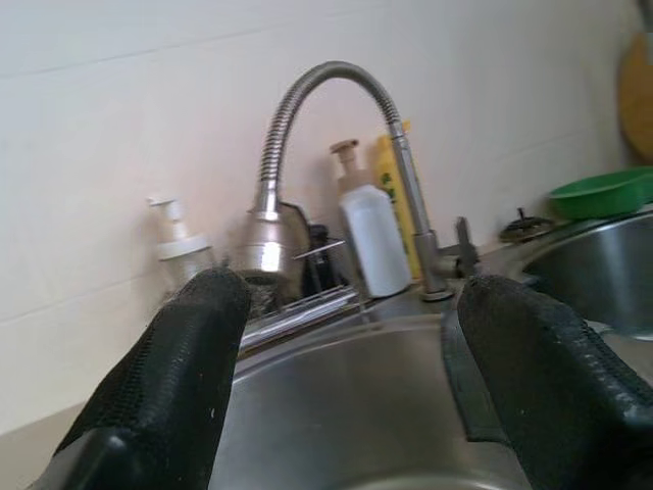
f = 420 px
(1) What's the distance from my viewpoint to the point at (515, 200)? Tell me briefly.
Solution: From the viewpoint of this photo, the point at (515, 200) is 64.2 centimetres away.
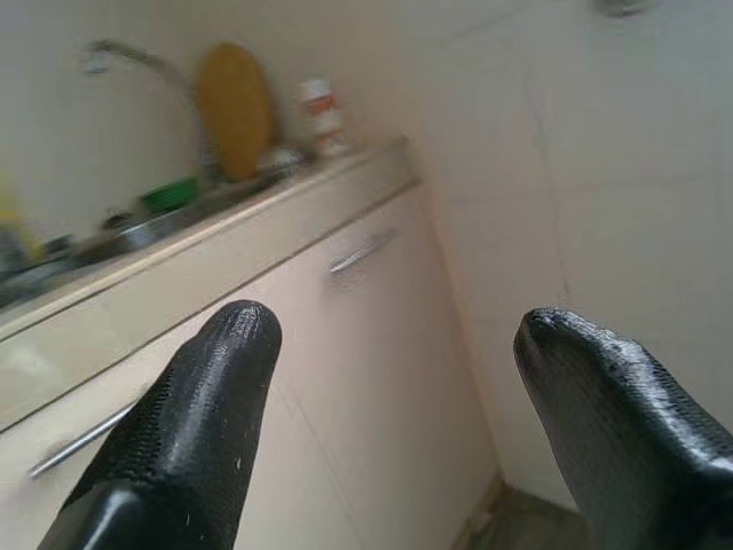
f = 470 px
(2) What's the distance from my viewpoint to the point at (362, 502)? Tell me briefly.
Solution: From the viewpoint of this photo, the point at (362, 502) is 75.2 centimetres away.
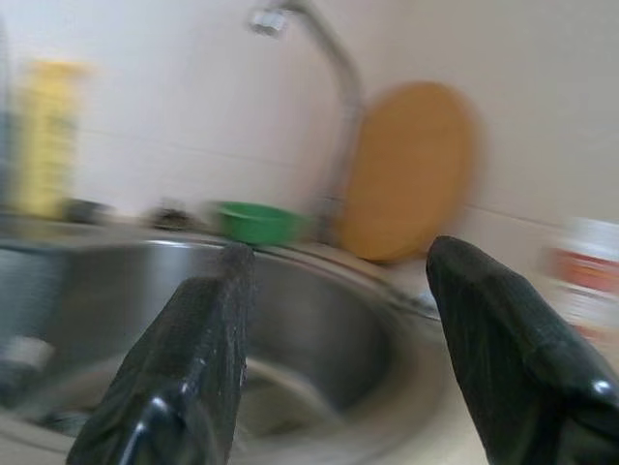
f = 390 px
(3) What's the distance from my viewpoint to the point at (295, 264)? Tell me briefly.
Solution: From the viewpoint of this photo, the point at (295, 264) is 54.6 centimetres away.
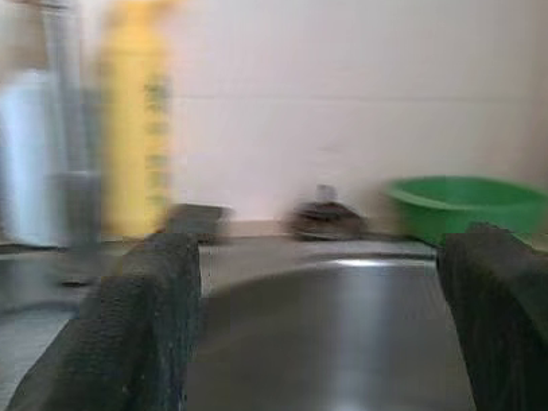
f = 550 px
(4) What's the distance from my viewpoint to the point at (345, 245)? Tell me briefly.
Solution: From the viewpoint of this photo, the point at (345, 245) is 47.1 centimetres away.
